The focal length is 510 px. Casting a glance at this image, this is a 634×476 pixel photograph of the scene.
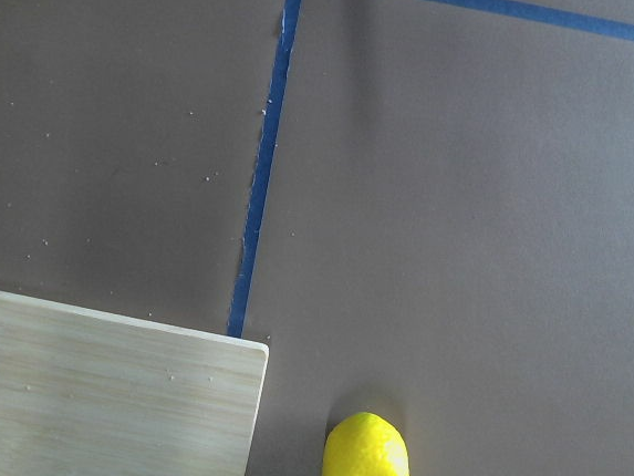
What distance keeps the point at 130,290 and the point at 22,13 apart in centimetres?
19.1

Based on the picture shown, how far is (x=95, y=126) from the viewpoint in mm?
332

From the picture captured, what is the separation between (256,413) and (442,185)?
0.627 feet

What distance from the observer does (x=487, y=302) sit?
0.34 m

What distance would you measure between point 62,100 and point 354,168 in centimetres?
19.4

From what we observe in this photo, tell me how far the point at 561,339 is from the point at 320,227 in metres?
0.18

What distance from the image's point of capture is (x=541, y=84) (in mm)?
334

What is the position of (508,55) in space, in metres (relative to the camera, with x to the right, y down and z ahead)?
(0.126, -0.120, 0.333)

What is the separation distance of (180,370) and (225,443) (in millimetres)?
55

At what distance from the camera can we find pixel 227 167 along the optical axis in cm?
33.3

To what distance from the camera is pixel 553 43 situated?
0.33 metres

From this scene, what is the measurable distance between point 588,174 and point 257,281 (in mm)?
230

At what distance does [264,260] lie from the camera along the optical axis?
335mm

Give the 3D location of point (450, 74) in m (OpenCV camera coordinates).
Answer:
(0.088, -0.107, 0.333)

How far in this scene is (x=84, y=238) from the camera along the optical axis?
0.33 meters

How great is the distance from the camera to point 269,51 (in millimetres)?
331

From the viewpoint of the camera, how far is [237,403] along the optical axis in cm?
32.7

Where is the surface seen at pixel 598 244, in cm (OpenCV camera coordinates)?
(18.7, 0.4, 33.8)
